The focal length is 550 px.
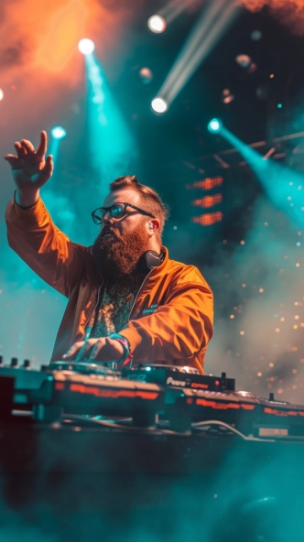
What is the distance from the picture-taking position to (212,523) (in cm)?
115

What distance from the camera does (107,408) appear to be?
106cm

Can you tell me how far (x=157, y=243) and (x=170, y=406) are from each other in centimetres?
167

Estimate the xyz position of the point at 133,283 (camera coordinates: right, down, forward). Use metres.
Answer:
(-0.09, 0.06, 2.58)

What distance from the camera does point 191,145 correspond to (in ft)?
24.3

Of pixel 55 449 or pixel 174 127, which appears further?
pixel 174 127

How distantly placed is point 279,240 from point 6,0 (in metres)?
4.21

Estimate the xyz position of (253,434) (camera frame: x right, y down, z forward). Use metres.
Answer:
(0.25, 0.40, 1.42)

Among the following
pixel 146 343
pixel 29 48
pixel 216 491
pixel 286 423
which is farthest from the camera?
pixel 29 48

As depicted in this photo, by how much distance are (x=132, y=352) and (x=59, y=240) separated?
0.93m

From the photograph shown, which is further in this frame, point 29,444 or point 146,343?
point 146,343

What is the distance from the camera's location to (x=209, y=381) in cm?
143

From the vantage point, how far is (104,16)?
5.75 meters

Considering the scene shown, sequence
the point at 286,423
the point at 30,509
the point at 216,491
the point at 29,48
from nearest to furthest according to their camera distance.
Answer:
1. the point at 30,509
2. the point at 216,491
3. the point at 286,423
4. the point at 29,48

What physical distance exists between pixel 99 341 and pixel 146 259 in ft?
3.21

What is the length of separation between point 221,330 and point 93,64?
153 inches

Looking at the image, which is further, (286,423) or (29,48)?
(29,48)

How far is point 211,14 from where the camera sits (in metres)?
5.45

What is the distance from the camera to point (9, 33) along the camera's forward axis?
235 inches

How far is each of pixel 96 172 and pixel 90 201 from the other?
0.55 m

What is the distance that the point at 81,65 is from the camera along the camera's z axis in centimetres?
650

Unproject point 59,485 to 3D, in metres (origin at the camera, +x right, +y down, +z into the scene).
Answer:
(-0.15, 0.35, 0.92)

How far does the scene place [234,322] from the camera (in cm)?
755
